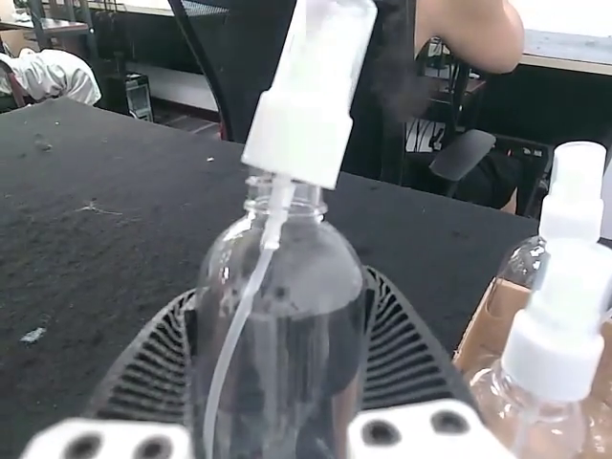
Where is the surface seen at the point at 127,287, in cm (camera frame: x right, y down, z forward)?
(-12.3, 4.6, 31.2)

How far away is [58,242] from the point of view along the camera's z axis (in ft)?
1.17

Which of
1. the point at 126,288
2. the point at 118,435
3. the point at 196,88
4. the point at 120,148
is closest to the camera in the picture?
the point at 118,435

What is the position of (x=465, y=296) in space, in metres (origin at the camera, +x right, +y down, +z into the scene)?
(0.118, 0.052, 0.310)

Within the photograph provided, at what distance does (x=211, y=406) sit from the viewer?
0.11m

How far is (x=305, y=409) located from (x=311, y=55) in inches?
3.36

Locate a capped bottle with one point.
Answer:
(564, 334)

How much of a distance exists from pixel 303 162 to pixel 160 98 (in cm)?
246.3

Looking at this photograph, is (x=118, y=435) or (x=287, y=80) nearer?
(x=118, y=435)

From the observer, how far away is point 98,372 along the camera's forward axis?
24.8 cm

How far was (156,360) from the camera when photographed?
9.7 centimetres

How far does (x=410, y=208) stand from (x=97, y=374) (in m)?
0.30

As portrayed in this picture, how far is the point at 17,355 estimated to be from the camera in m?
0.26

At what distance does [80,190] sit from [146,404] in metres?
0.40

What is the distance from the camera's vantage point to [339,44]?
0.10 meters

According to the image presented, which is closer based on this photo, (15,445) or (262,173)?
(262,173)

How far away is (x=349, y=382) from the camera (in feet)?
0.36

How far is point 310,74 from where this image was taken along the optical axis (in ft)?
0.33
